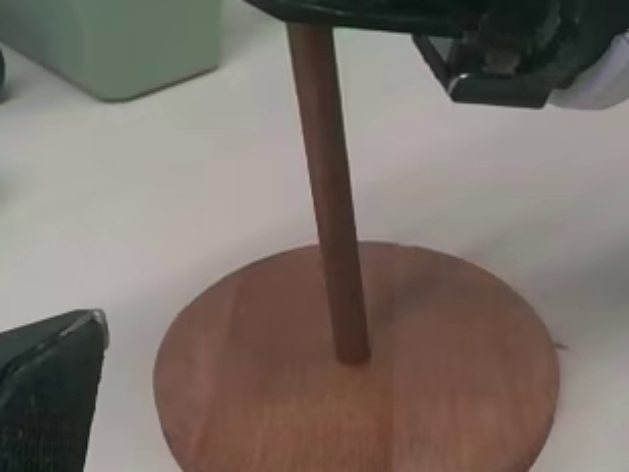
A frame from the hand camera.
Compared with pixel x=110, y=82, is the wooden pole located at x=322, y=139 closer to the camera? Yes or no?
yes
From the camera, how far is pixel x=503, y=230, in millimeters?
That's 363 millimeters.
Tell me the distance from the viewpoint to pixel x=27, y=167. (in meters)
That's 0.43 meters.
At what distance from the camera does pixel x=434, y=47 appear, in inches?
Looks like 8 inches.
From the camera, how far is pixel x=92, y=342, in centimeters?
Depth: 10 centimeters.
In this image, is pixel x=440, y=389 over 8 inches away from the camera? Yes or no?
yes
